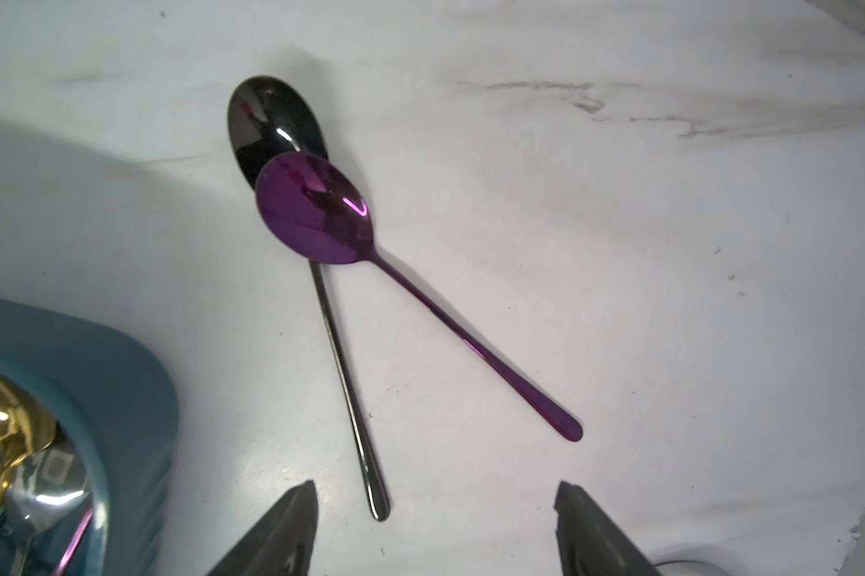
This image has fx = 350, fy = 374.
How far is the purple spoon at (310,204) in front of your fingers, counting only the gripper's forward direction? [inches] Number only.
3.4
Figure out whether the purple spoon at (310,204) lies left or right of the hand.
left
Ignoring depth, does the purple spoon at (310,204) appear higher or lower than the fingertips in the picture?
higher
